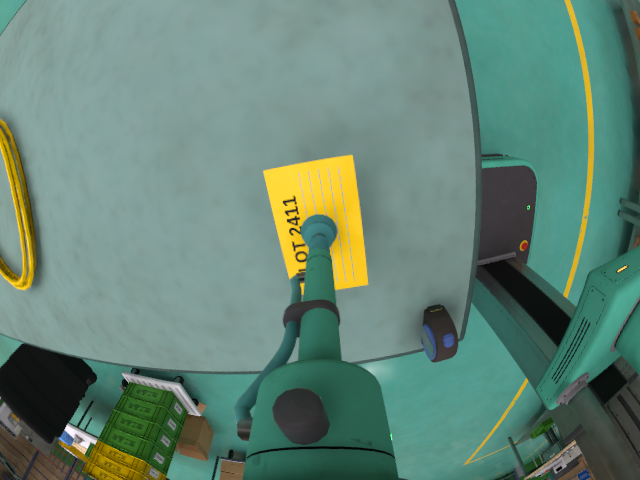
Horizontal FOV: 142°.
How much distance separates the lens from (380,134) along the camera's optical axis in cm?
25.5

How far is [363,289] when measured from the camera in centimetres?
32.9

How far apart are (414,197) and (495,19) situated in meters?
1.276

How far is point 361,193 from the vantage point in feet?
0.920

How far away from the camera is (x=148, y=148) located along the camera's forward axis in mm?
253

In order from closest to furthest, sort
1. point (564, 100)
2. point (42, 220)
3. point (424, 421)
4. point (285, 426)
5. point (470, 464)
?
1. point (285, 426)
2. point (42, 220)
3. point (564, 100)
4. point (424, 421)
5. point (470, 464)

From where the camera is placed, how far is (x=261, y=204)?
284 millimetres

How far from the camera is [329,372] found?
2.66 inches

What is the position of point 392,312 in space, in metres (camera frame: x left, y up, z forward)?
(-0.102, -0.102, 0.345)

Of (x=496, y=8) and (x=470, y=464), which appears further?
(x=470, y=464)

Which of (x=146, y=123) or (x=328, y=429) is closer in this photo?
(x=328, y=429)

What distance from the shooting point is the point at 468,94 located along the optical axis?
9.16 inches

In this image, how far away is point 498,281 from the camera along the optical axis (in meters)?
0.730

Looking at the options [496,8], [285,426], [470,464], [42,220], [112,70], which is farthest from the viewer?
[470,464]

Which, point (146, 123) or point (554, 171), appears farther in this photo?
point (554, 171)

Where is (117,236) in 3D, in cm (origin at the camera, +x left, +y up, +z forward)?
(29.6, 0.5, 29.6)

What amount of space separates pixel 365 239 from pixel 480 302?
72.4 centimetres

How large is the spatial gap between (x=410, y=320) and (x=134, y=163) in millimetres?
438

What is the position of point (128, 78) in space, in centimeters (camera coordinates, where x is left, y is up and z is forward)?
(24.0, 20.2, 21.5)

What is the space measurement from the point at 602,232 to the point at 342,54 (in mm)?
2294

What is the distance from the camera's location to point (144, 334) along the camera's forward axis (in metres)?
0.369

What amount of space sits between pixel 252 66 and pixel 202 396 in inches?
83.77

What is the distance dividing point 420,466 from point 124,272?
4.173 meters
